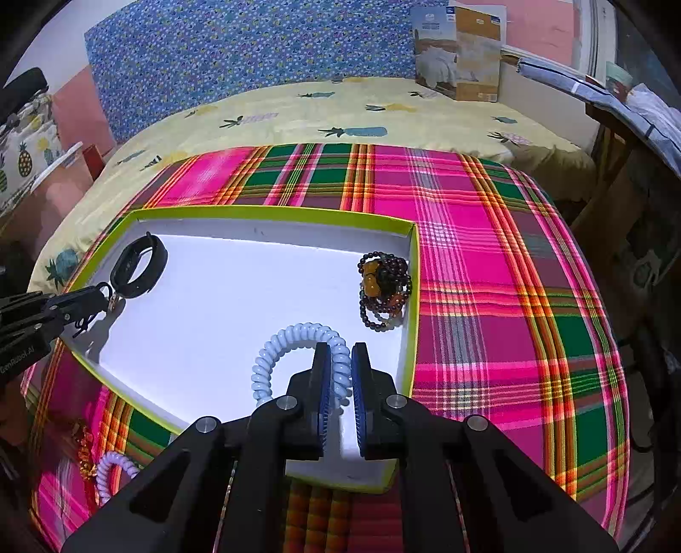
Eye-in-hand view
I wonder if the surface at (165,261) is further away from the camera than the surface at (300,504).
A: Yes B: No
A
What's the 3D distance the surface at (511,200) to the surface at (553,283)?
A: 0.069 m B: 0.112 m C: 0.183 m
B
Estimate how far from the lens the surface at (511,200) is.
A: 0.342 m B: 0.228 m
B
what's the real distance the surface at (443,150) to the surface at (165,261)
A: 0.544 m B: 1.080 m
A
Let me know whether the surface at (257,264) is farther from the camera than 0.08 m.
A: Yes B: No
A
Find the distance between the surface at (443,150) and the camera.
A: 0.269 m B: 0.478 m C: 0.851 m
B
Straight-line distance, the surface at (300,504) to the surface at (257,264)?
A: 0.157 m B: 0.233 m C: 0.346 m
A
